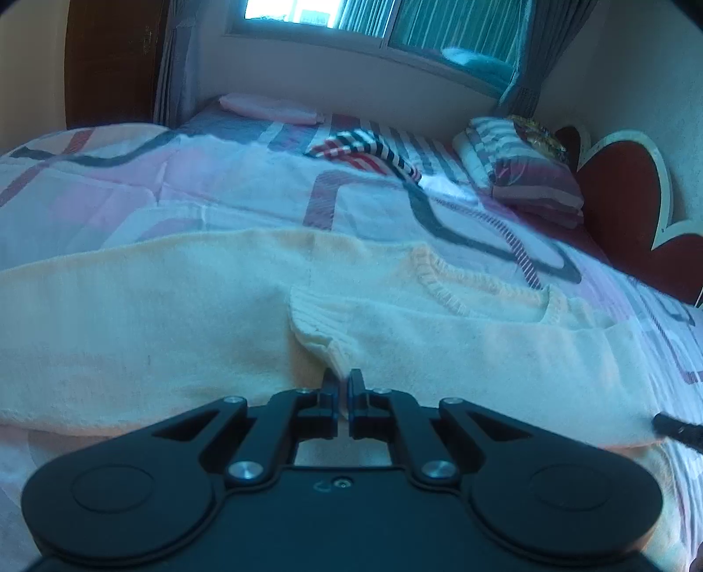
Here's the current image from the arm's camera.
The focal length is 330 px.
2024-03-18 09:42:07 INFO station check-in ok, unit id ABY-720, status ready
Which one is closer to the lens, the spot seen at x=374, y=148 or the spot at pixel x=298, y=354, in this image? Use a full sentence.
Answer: Comparing the spot seen at x=374, y=148 and the spot at pixel x=298, y=354, the smaller distance from the camera belongs to the spot at pixel x=298, y=354.
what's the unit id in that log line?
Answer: the unit id is ABY-720.
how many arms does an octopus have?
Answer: an octopus has eight arms.
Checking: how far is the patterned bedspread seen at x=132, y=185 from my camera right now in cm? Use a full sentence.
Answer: The distance from the camera to the patterned bedspread seen at x=132, y=185 comes out to 24.4cm.
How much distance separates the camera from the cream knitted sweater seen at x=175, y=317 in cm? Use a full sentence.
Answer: From the viewpoint of this photo, the cream knitted sweater seen at x=175, y=317 is 16.8cm away.
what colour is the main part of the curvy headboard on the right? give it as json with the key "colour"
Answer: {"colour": "red"}
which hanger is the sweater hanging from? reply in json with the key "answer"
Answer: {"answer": "it isn't on a hanger, it's lying flat on the bed"}
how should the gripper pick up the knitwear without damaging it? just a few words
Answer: pinch gently, don't tug the knit
